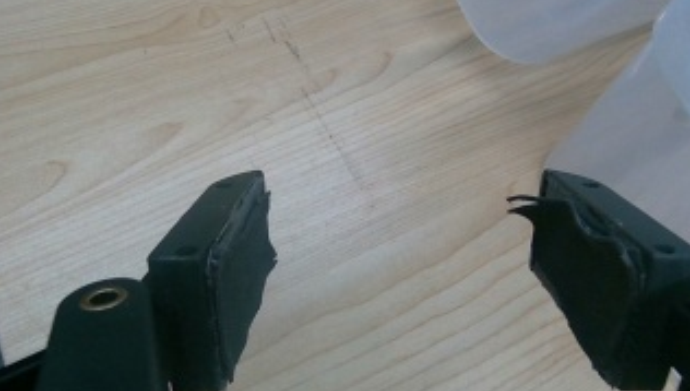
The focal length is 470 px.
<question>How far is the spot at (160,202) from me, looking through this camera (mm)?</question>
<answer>About 208 mm</answer>
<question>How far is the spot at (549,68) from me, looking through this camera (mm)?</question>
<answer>About 270 mm</answer>
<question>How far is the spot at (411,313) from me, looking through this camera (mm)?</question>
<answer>About 197 mm</answer>
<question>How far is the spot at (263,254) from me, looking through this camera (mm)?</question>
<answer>About 105 mm</answer>
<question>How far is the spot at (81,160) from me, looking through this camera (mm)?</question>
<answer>About 212 mm</answer>
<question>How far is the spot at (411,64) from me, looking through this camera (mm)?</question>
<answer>About 258 mm</answer>
